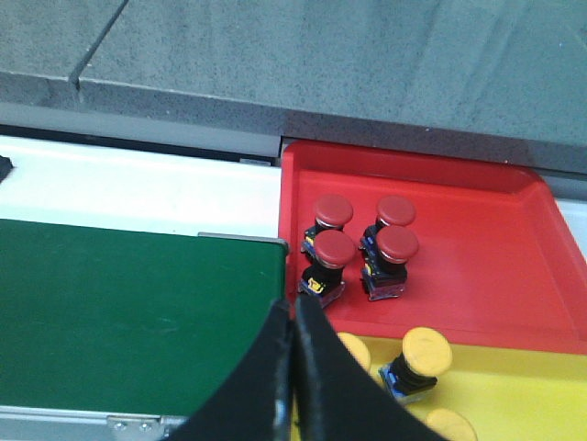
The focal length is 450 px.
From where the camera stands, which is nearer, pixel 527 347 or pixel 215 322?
pixel 215 322

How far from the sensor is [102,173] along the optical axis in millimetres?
521

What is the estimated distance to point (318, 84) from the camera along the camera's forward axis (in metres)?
0.532

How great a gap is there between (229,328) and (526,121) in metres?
0.423

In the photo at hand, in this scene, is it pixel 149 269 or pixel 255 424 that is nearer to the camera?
pixel 255 424

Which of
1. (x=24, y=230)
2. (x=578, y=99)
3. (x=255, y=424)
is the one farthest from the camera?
(x=578, y=99)

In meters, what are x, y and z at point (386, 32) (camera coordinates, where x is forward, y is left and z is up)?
(0.648, -0.137, 0.252)

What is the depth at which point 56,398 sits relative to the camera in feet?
0.954

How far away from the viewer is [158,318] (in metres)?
0.336

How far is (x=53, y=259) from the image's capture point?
357 millimetres

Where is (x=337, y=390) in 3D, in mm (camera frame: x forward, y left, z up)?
(73, -8, -29)

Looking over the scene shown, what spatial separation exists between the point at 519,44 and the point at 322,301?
0.525 metres

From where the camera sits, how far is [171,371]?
311 millimetres

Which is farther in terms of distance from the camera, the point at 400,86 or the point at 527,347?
the point at 400,86

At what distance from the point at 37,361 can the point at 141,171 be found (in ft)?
0.886

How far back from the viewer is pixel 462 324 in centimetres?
44.3

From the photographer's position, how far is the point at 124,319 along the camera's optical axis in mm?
332

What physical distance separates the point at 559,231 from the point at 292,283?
12.14 inches

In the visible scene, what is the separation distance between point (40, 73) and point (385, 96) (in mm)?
376

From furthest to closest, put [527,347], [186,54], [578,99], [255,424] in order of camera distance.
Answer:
[578,99], [186,54], [527,347], [255,424]

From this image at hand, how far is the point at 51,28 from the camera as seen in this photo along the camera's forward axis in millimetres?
534

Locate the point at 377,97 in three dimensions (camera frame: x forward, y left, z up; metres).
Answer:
(0.529, -0.101, 0.131)

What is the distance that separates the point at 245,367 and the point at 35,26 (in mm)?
590
